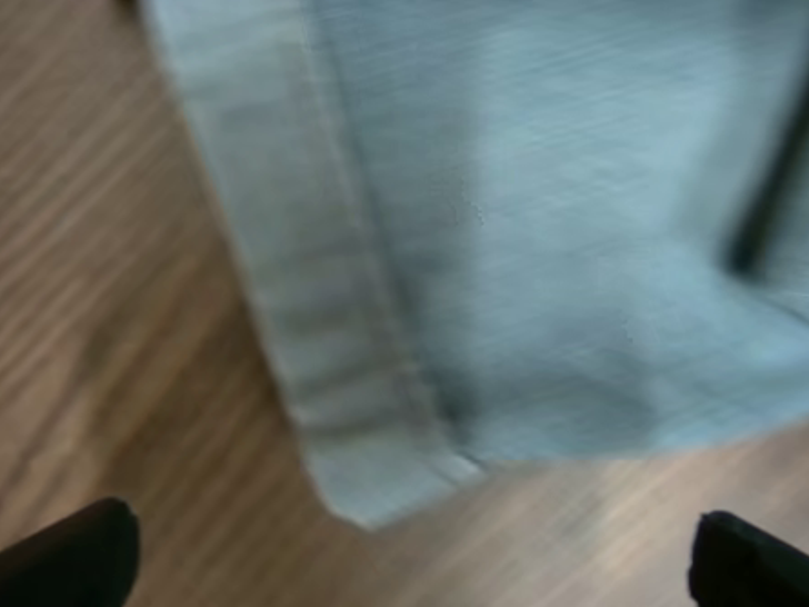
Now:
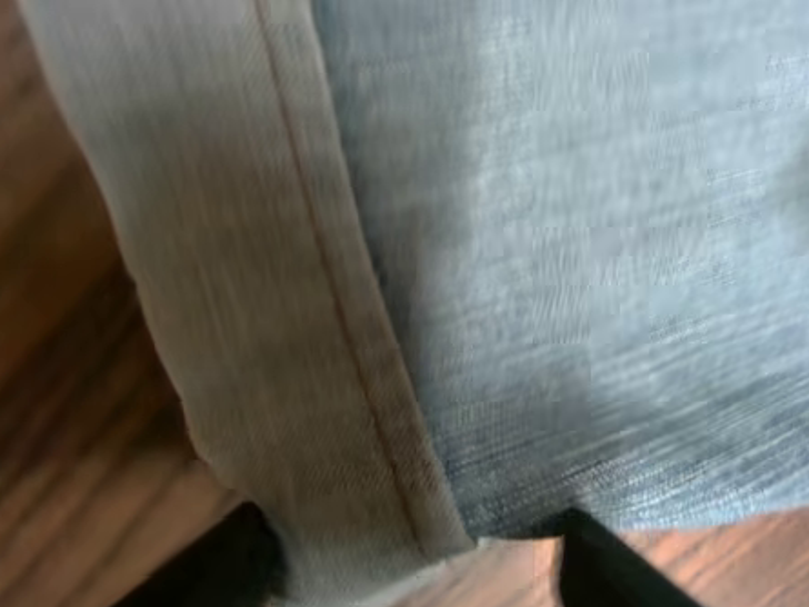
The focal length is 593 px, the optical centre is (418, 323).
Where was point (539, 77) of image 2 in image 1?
[496, 171]
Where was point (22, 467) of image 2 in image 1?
[198, 422]
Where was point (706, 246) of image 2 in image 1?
[628, 269]
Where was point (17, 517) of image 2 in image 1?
[193, 454]
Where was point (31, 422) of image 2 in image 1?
[204, 393]
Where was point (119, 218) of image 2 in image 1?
[255, 270]
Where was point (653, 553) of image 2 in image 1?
[626, 500]
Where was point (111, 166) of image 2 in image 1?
[252, 241]
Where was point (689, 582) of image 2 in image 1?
[661, 527]
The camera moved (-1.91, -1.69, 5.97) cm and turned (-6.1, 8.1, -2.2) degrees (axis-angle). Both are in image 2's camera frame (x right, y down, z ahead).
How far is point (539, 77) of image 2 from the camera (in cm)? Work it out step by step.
Match in image 1: (496, 171)
Lens distortion: small
With the camera's turn undone = (496, 171) rotated by (6.1, -8.1, 2.2) degrees = (420, 105)
Parallax in x = 420 − 539 = -119 px
Pixels from centre = 420 − 418 = 2 px
Depth = (focal length × move right − pixels from centre × move ahead) / parallax = (593 × (-1.91) − 2 × 5.97) / (-119) = (-1132.63 − 11.94) / (-119) = -1144.57 / (-119) = 9.6 cm
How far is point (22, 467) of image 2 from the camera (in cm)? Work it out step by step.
Match in image 1: (198, 422)
Lens distortion: small
With the camera's turn undone = (198, 422) rotated by (6.1, -8.1, 2.2) degrees = (97, 352)
Parallax in y = 352 − 467 = -115 px
Pixels from centre = 352 − 323 = 29 px
Depth = (focal length × move down − pixels from centre × move ahead) / parallax = (593 × (-1.69) − 29 × 5.97) / (-115) = (-1002.17 − 173.13) / (-115) = -1175.3 / (-115) = 10.2 cm
